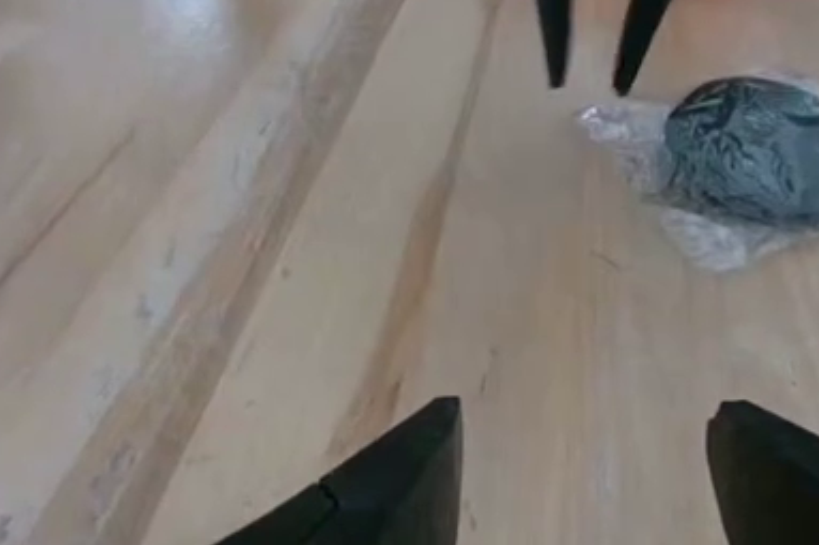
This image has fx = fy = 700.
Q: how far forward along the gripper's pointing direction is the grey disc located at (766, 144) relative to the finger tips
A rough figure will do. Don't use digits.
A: six inches
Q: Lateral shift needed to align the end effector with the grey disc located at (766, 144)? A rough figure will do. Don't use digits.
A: right three inches
